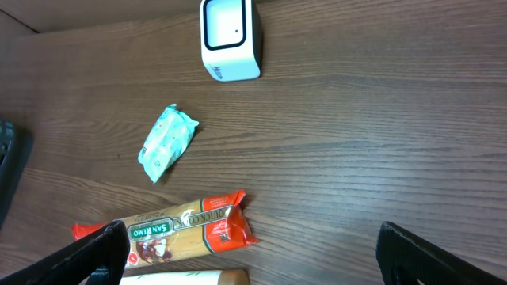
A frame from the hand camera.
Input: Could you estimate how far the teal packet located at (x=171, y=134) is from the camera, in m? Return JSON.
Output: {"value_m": 0.439}
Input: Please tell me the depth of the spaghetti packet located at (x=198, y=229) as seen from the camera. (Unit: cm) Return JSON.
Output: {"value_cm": 35.5}
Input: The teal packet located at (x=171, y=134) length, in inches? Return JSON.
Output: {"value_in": 4.8}
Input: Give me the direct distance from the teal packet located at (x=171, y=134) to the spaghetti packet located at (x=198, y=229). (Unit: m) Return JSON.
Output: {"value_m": 0.170}
